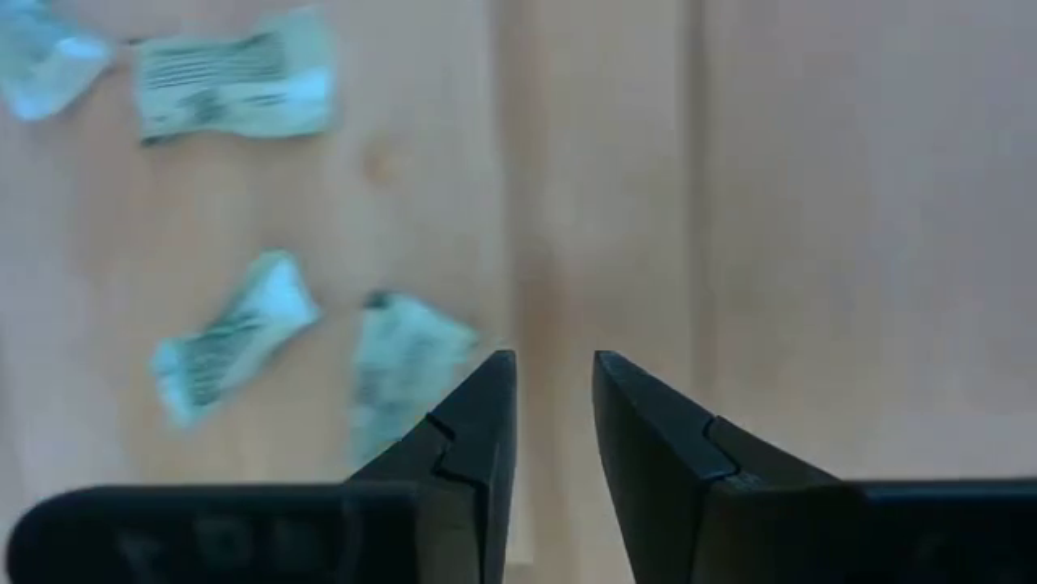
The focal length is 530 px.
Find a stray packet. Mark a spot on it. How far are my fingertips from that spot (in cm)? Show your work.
Where the fingertips would meet: at (565, 381), depth ~ 10.9 cm
Stray packet: at (203, 364), depth ~ 14.2 cm
Ahead = object depth - fingertip depth = 14.2 - 10.9 = 3.3 cm
Right of the fingertips ~ -9.5 cm
Down from the fingertips ~ 0.1 cm
Straight-line distance = sqrt(ahead**2 + right**2 + down**2) = sqrt(3.3**2 + (-9.5)**2 + 0.1**2) = 10.1 cm
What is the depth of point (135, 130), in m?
0.15
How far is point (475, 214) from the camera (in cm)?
13.0
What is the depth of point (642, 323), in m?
0.12
